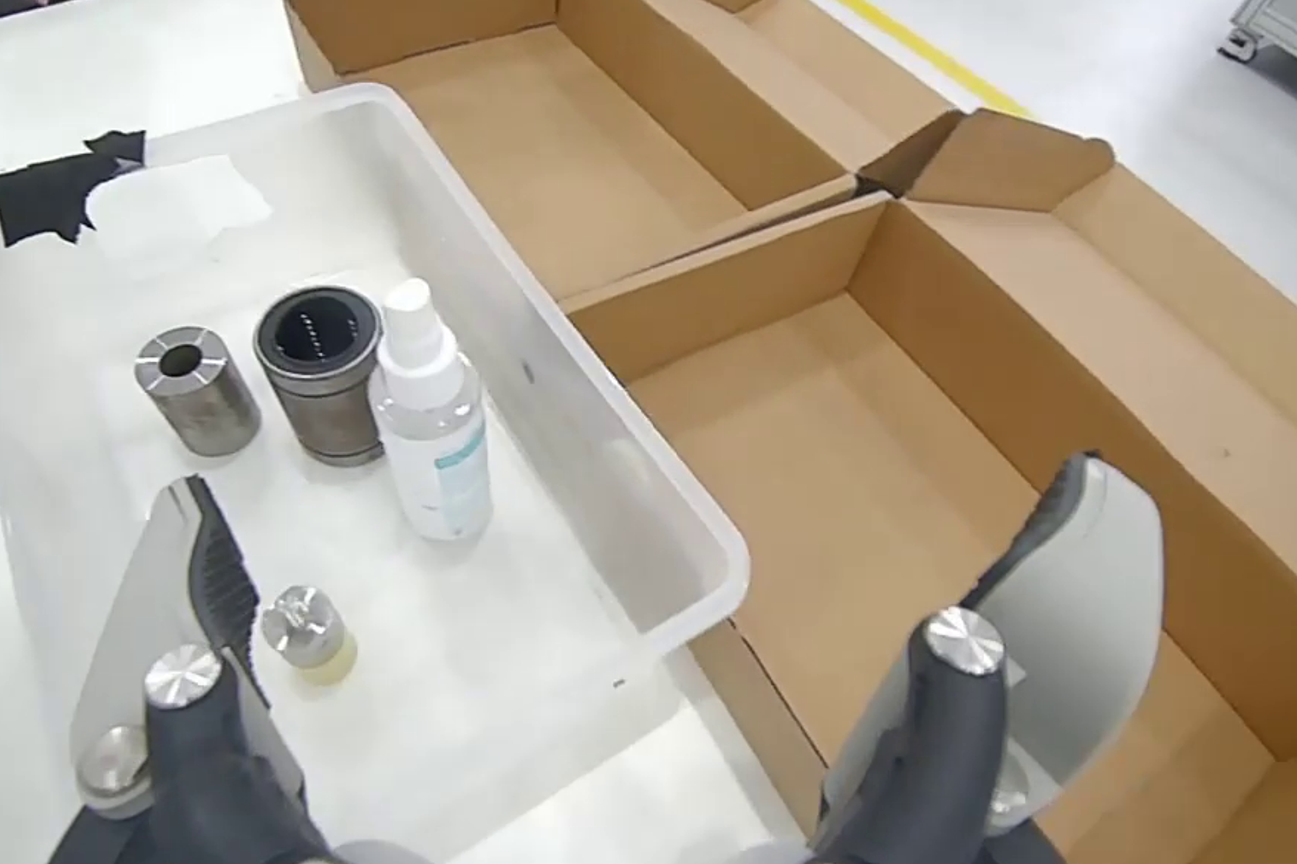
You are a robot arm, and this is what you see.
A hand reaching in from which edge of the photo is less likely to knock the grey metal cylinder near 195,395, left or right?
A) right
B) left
A) right
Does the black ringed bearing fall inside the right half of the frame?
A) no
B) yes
A) no
